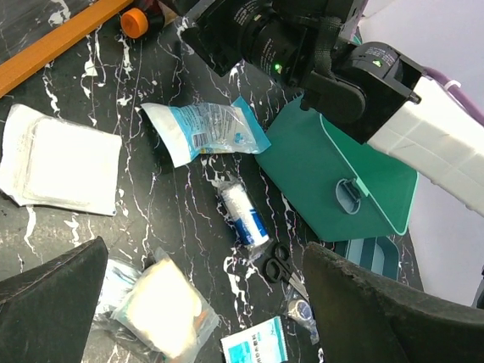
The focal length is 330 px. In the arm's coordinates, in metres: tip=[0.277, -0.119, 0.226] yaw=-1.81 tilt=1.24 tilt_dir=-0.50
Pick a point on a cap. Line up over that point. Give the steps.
Cap: at (134, 21)
Going straight down, the gripper lands at: (71, 274)
Error right in the picture ≈ 0.023 m
Error up in the picture ≈ 0.277 m
Picture right, in the arm's axes = (cos(yaw), sin(yaw)) = (cos(-1.81), sin(-1.81)) = (-0.237, -0.972)
Picture up, in the arm's axes = (-sin(yaw), cos(yaw)) = (0.972, -0.237)
Move = error right × picture right + error up × picture up = 0.023 × (-0.237, -0.972) + 0.277 × (0.972, -0.237) = (0.264, -0.088) m
Target = tip + move = (0.277, -0.119) + (0.264, -0.088) = (0.541, -0.207) m
Length of the move = √(0.264² + (-0.088)²) = 0.278 m
Already lined up (within 0.02 m)? 0.278 ≥ 0.02, so no
